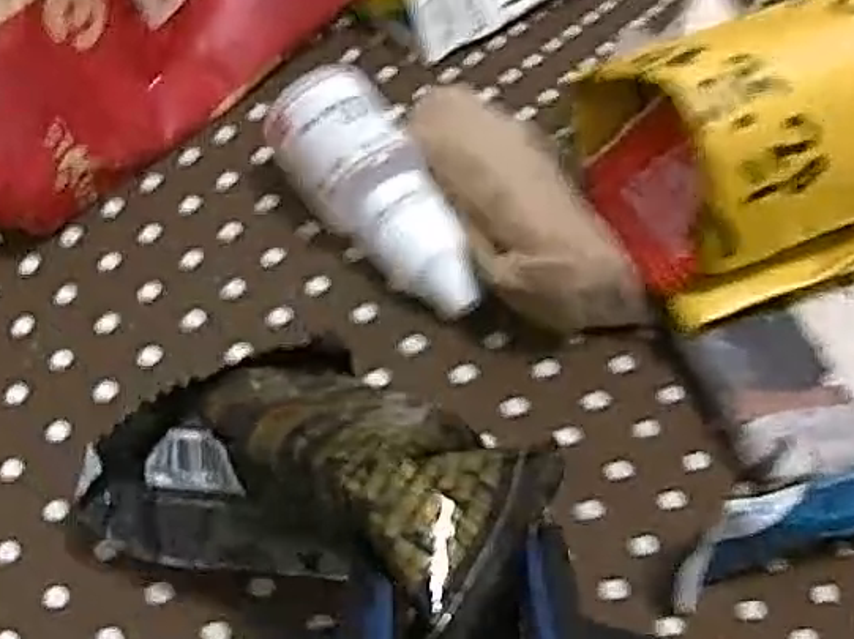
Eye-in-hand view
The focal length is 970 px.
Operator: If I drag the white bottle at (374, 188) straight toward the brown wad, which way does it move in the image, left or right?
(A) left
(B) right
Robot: (B) right
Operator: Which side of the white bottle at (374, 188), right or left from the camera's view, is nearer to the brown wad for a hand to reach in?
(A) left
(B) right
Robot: (B) right
